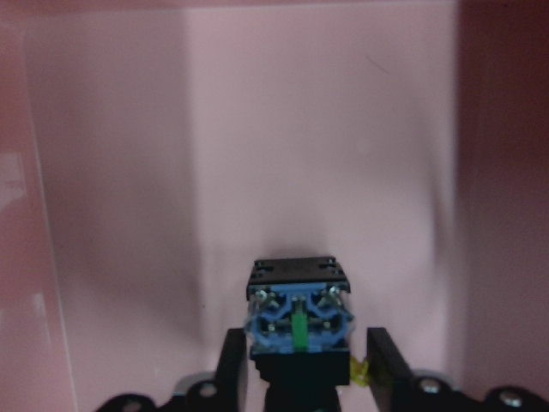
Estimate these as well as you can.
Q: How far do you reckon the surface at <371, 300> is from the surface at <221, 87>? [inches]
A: Approx. 4.0 in.
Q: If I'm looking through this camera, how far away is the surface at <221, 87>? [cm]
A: Approx. 14.7 cm.
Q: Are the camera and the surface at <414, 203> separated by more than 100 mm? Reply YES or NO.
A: YES.
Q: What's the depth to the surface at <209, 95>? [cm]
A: Approx. 14.7 cm.
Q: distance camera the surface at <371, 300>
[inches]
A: Approx. 6.3 in.
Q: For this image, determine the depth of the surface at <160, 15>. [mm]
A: Approx. 142 mm.
